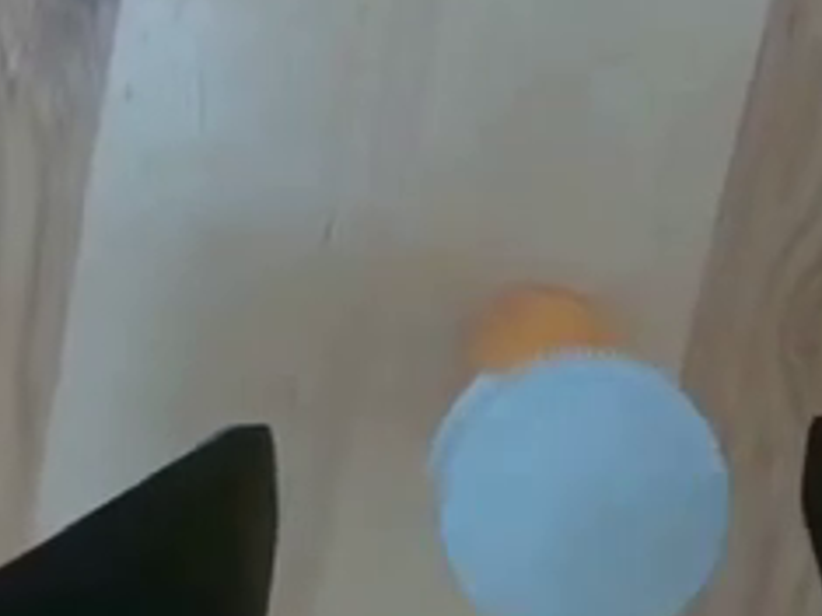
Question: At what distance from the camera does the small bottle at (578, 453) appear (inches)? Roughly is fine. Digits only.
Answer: 4

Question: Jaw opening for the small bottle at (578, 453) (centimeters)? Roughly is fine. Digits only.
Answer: 3

